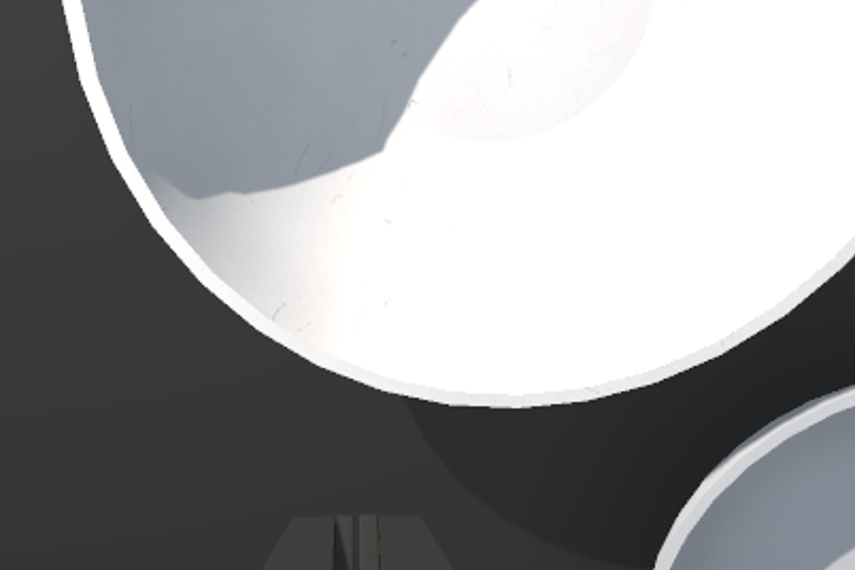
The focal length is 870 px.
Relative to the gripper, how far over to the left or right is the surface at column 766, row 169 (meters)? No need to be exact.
About 0.08 m right.

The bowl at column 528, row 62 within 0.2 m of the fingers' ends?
yep

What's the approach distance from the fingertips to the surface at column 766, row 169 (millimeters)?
Approximately 84 mm.

